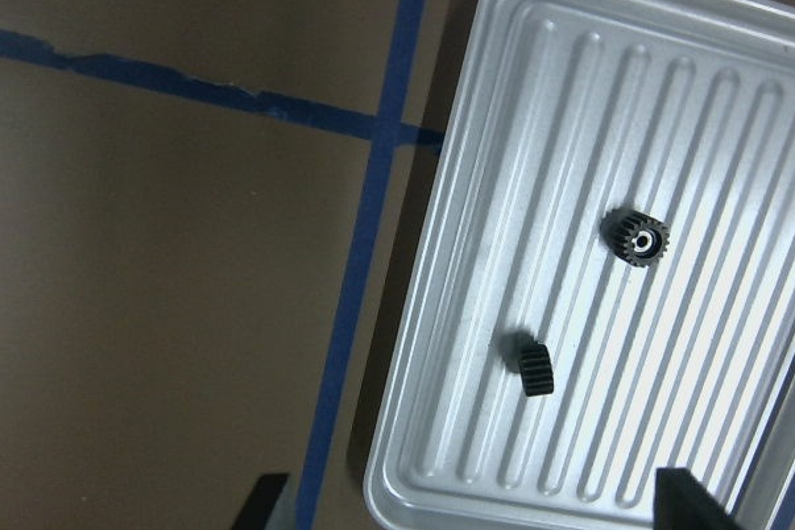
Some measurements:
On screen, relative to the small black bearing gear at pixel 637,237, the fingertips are lower.
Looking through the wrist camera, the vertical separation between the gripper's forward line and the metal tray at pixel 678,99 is 5 in up.
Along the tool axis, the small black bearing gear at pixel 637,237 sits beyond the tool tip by 4 in.
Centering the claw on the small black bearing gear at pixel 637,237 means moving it 3 in to the right and 2 in up.
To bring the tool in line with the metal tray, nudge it right.
